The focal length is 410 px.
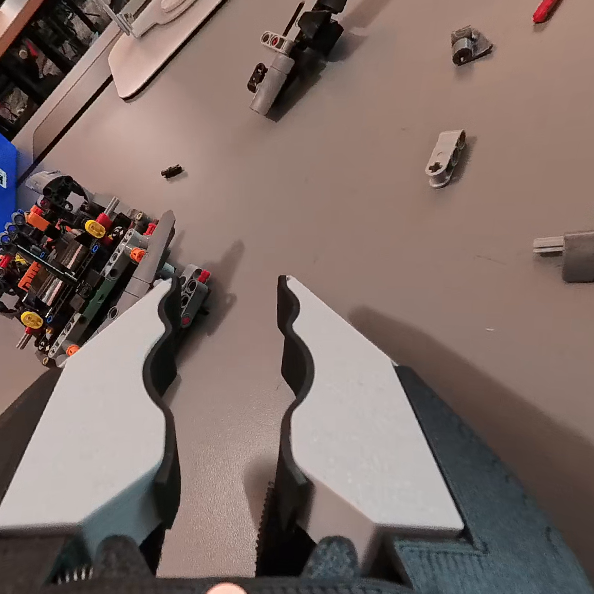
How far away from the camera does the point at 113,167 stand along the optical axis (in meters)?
0.348

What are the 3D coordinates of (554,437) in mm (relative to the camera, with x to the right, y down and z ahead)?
(67, 39, 122)

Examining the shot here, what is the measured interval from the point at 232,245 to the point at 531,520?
18.2 cm

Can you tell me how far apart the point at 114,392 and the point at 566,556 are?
79mm

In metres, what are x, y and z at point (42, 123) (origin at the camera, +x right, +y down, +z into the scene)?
(-0.351, -0.236, 0.531)

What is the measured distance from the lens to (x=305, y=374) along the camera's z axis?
0.308 feet

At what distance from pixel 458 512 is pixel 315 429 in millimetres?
25

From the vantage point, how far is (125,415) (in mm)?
75

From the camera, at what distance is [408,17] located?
0.237m

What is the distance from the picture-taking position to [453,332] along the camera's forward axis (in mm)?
148

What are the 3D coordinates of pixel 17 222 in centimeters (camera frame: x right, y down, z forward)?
(-18.8, -4.9, 25.3)

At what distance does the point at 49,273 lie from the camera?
0.229 metres

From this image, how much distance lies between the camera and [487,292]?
14.9 cm

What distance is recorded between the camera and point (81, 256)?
0.223 metres

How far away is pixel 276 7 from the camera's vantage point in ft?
1.051
